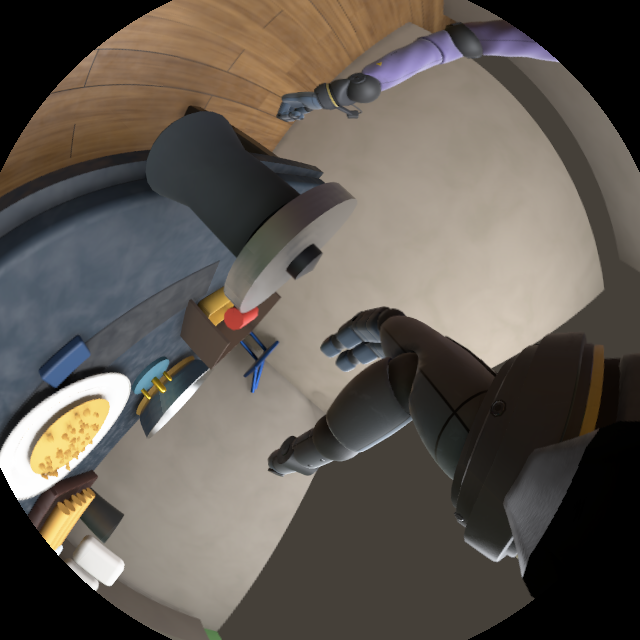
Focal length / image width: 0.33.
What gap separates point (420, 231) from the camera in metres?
1.12

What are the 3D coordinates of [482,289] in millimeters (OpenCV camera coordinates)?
(1084, -203, 1118)

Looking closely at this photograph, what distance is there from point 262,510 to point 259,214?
2.38m

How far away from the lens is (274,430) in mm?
2021

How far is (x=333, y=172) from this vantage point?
44.26 inches

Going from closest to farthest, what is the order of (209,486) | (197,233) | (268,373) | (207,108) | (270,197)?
(270,197)
(197,233)
(207,108)
(209,486)
(268,373)

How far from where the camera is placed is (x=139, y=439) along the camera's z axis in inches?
44.45

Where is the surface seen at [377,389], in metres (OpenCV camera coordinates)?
(0.019, 0.023, 0.067)

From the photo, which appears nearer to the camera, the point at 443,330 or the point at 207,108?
the point at 207,108

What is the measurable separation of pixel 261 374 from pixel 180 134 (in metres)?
2.39

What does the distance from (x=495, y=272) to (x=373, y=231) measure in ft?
2.84

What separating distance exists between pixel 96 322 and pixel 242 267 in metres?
0.29

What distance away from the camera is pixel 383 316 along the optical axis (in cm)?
11.5

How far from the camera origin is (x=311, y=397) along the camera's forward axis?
8.088ft

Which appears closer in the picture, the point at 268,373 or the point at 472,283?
the point at 472,283

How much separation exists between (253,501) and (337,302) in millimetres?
2035

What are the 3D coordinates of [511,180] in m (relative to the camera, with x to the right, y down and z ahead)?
(1.130, -0.823, 0.684)

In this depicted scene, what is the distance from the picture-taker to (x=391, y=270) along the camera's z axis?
133.5 centimetres

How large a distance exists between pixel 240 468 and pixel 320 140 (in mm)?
2731

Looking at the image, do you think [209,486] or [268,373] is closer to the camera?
[209,486]

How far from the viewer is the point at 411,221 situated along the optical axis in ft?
3.66

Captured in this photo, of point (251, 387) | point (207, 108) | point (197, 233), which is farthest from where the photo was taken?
point (251, 387)

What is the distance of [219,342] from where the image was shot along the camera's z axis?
0.46m
